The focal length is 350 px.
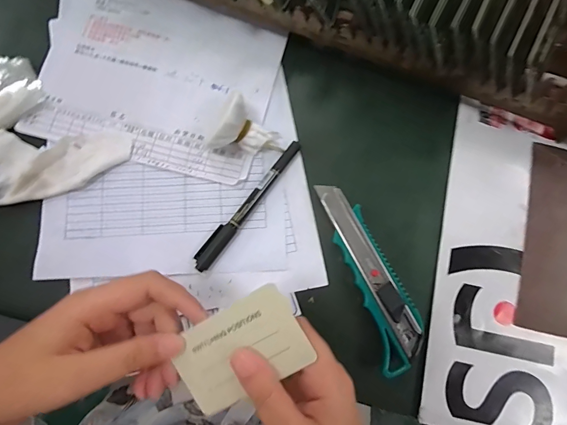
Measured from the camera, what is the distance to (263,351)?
0.700 feet

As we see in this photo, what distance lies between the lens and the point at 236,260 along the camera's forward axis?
303 mm

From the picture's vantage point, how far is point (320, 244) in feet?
1.004

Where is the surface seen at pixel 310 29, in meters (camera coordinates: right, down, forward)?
(0.023, -0.158, 0.311)

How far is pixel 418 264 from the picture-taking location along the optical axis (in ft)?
0.984

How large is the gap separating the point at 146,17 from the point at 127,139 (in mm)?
125

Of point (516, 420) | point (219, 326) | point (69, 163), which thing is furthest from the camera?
point (69, 163)

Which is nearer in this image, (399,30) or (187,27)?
(399,30)

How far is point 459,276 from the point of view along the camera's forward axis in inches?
11.70

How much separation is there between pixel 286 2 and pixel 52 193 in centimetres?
25.8

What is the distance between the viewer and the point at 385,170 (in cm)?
31.9

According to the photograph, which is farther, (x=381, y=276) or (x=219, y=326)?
(x=381, y=276)

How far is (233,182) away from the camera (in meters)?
0.315

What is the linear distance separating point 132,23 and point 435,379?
41.7 cm

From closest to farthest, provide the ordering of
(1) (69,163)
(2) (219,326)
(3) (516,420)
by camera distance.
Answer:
(2) (219,326) < (3) (516,420) < (1) (69,163)

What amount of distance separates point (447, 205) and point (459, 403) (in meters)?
0.161

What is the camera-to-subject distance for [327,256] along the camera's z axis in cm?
30.2

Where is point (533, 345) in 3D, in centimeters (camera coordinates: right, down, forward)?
(20.5, 10.9, 28.6)

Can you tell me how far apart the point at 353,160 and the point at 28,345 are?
0.270m

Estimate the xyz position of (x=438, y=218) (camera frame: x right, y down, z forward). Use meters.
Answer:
(0.136, 0.005, 0.309)

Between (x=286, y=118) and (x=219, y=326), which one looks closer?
(x=219, y=326)

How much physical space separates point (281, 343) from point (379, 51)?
0.811 ft

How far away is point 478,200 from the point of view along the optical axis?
0.311 m
